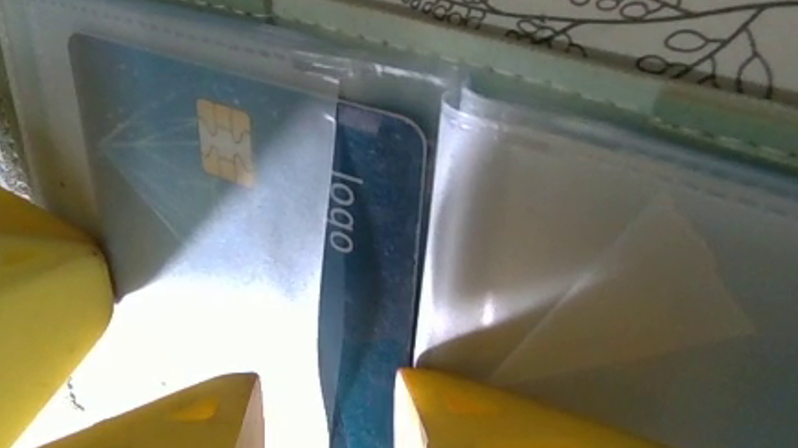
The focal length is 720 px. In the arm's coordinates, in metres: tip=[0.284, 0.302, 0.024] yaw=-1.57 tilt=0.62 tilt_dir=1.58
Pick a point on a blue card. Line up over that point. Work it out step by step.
Blue card: pixel (372, 243)
Going straight down, the gripper lands at: (359, 372)
Gap right in the picture ≈ 0.002 m
Gap up in the picture ≈ 0.022 m
Picture right, in the arm's axes = (cos(yaw), sin(yaw)) = (cos(-1.57), sin(-1.57)) = (0.001, -1.000)
Picture up, in the arm's axes = (-sin(yaw), cos(yaw)) = (1.000, 0.001)
Move = gap right × picture right + gap up × picture up = 0.002 × (0.001, -1.000) + 0.022 × (1.000, 0.001) = (0.022, -0.002) m
Target = tip + move = (0.284, 0.302) + (0.022, -0.002) = (0.306, 0.300) m
Length of the move = √(0.022² + (-0.002)²) = 0.022 m
Lined up already (within 0.02 m)? 0.022 ≥ 0.02, so no
